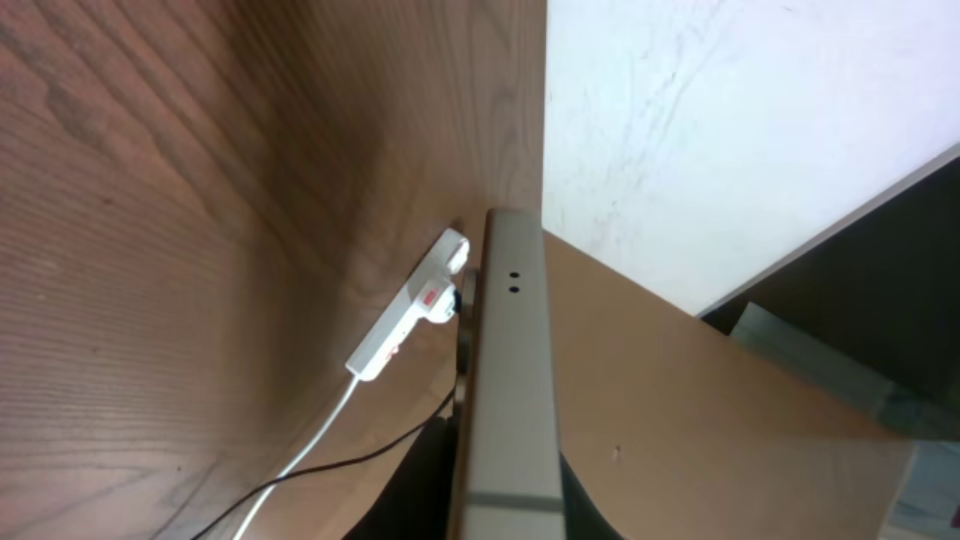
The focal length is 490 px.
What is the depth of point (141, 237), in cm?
24.6
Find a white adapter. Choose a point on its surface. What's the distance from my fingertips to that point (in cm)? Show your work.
Where the fingertips would meet: pixel (479, 443), depth ~ 9.5 cm
White adapter: pixel (425, 300), depth ~ 56.0 cm
Forward = object depth - fingertip depth = 56.0 - 9.5 = 46.5 cm
Right of the fingertips ~ -6.7 cm
Down from the fingertips ~ 0.1 cm
Distance = sqrt(forward**2 + right**2 + down**2) = sqrt(46.5**2 + (-6.7)**2 + 0.1**2) = 47.0 cm
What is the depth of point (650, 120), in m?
0.55
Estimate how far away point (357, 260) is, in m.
0.46
